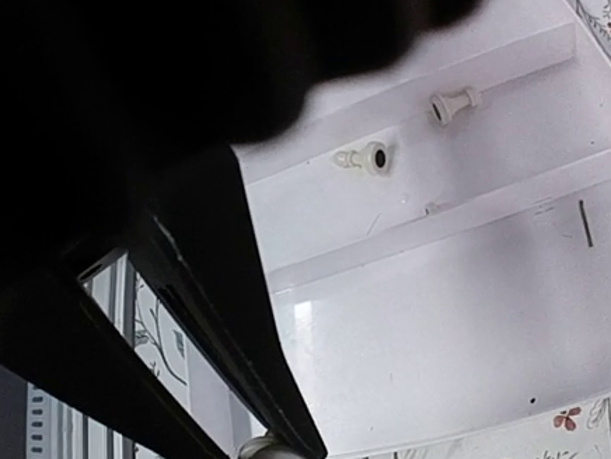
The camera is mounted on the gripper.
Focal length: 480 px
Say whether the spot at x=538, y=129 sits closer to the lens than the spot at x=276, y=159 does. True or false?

True

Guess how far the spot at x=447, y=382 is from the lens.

22.0 cm

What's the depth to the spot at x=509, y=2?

27.8 cm

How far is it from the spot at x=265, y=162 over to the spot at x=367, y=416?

16.9 cm

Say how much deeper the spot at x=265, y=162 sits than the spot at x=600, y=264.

10.4 cm

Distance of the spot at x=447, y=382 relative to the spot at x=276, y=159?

17.1 cm

